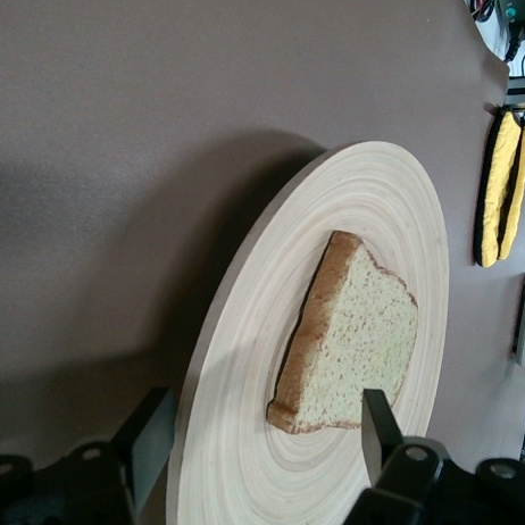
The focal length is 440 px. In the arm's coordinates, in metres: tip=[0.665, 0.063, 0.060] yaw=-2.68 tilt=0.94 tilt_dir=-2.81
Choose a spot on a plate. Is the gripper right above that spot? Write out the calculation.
Plate: at (382, 207)
Spot straight below the gripper: (216, 403)
Error right in the image ≈ 0.159 m
Error up in the image ≈ 0.067 m
Image right, in the arm's axes = (cos(yaw), sin(yaw)) = (cos(-2.68), sin(-2.68)) = (-0.895, -0.445)
Image up, in the arm's axes = (-sin(yaw), cos(yaw)) = (0.445, -0.895)
Move = error right × image right + error up × image up = 0.159 × (-0.895, -0.445) + 0.067 × (0.445, -0.895) = (-0.112, -0.131) m
Goal = tip + move = (0.665, 0.063) + (-0.112, -0.131) = (0.553, -0.068) m
Length of the move = √((-0.112)² + (-0.131)²) = 0.172 m
Lined up (within 0.02 m)? 0.172 ≥ 0.02, so no
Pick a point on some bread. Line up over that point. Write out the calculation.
Bread: at (353, 332)
Spot straight below the gripper: (216, 403)
Error right in the image ≈ 0.119 m
Error up in the image ≈ -0.007 m (measured in the arm's xy plane; from this camera angle, the point appears above the landing spot)
Image right, in the arm's axes = (cos(yaw), sin(yaw)) = (cos(-2.68), sin(-2.68)) = (-0.895, -0.445)
Image up, in the arm's axes = (-sin(yaw), cos(yaw)) = (0.445, -0.895)
Move = error right × image right + error up × image up = 0.119 × (-0.895, -0.445) + (-0.007) × (0.445, -0.895) = (-0.110, -0.047) m
Goal = tip + move = (0.665, 0.063) + (-0.110, -0.047) = (0.555, 0.016) m
Length of the move = √((-0.110)² + (-0.047)²) = 0.120 m
Already lined up (within 0.02 m)? 0.120 ≥ 0.02, so no
